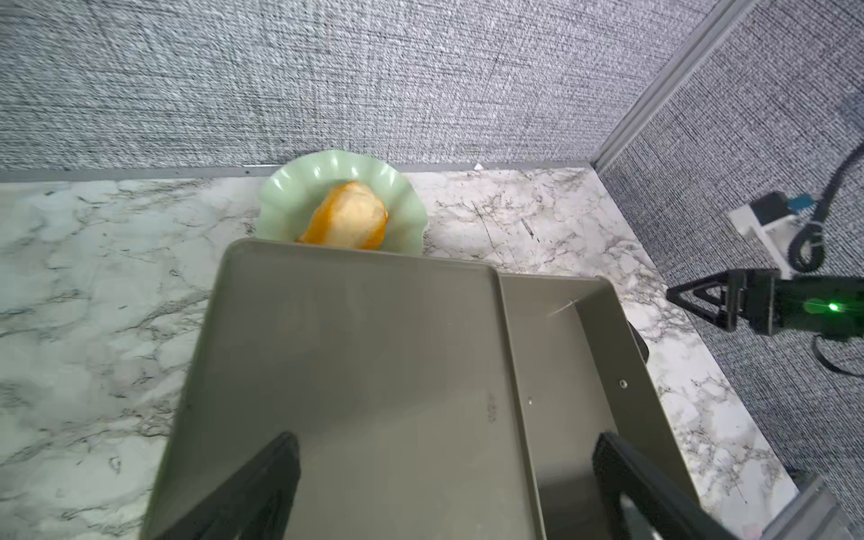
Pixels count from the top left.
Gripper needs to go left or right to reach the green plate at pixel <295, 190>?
left
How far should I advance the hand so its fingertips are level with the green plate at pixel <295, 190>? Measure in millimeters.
369
